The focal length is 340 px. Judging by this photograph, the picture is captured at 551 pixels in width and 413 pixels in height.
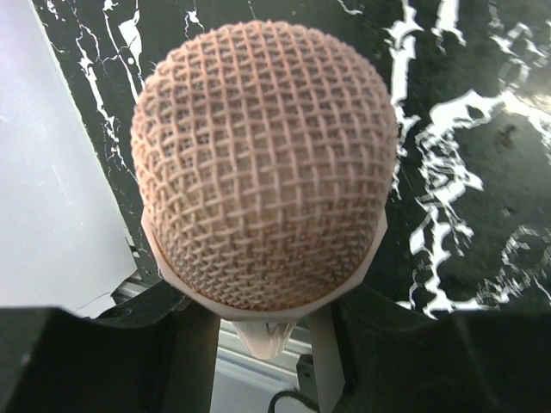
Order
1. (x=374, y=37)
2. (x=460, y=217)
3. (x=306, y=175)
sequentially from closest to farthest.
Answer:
(x=306, y=175) < (x=374, y=37) < (x=460, y=217)

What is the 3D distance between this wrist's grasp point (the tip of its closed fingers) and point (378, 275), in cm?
8.5

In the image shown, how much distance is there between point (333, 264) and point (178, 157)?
43 mm

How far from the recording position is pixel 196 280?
8.0 cm

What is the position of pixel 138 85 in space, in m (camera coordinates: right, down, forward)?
(-0.080, -0.075, 0.204)

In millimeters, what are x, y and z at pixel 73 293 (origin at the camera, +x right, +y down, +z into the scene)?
(-182, 79, 312)

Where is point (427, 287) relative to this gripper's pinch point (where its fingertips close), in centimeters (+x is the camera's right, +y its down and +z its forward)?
(9.0, 2.6, 3.8)

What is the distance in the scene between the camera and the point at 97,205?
29.4 cm

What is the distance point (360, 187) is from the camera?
0.074 m

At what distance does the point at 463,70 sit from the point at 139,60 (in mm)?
168

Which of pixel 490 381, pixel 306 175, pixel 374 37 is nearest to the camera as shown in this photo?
pixel 490 381

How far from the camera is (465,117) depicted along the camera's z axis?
137mm

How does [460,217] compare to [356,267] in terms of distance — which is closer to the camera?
[356,267]

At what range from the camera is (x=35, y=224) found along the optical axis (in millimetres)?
273

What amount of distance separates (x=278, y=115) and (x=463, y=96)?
10.1 centimetres

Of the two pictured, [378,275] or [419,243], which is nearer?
[419,243]

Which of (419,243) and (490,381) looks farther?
(419,243)

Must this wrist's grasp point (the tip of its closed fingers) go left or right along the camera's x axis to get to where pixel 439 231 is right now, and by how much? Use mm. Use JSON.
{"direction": "right", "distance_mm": 87}

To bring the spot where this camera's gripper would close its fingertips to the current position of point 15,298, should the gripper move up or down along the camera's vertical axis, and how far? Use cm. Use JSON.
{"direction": "down", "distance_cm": 5.3}

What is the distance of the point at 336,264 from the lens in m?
0.081

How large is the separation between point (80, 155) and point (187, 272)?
0.777 ft

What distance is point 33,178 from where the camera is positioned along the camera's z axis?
0.875 ft

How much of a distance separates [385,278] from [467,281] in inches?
1.65

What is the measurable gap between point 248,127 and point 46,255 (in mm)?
288

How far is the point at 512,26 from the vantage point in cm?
11.6

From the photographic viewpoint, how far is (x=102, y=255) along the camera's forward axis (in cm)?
33.2

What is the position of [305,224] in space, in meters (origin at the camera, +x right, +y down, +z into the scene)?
(0.008, 0.003, 0.072)
